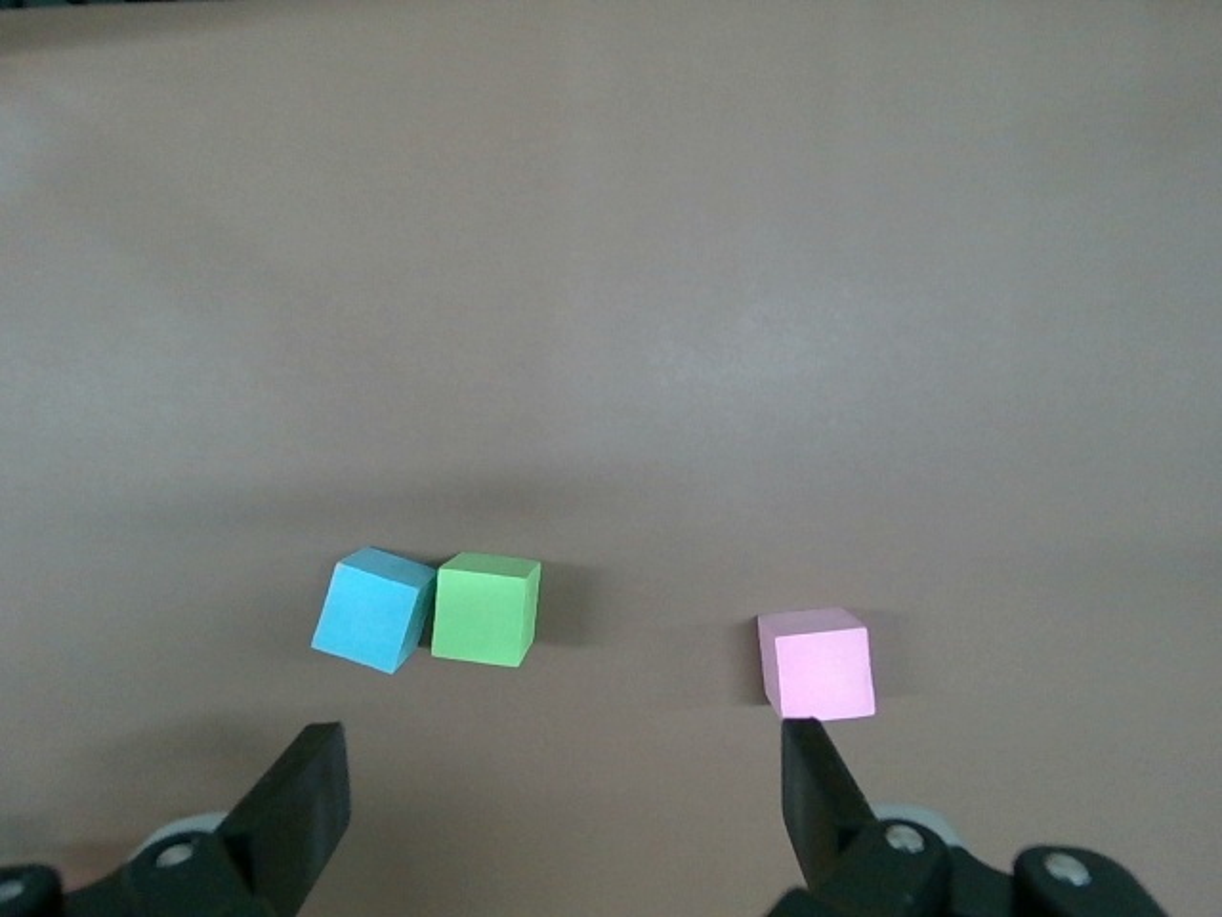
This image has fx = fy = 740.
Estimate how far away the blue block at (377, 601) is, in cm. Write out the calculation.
Actual span: about 7.7 cm
Endpoints: (358, 662), (393, 555)
Span in pixels = sqrt((393 - 358)^2 + (662 - 555)^2) = 113 px
Depth = focal length * actual span / span in pixels = 740 * 7.7 / 113 = 50.4 cm
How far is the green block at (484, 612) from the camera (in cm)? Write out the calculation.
Actual span: about 7.6 cm
Endpoints: (479, 664), (491, 554)
Span in pixels = sqrt((491 - 479)^2 + (664 - 554)^2) = 111 px
Depth = focal length * actual span / span in pixels = 740 * 7.6 / 111 = 50.7 cm
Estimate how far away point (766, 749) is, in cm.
55.1
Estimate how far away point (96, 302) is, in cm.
54.3
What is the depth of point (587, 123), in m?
0.526
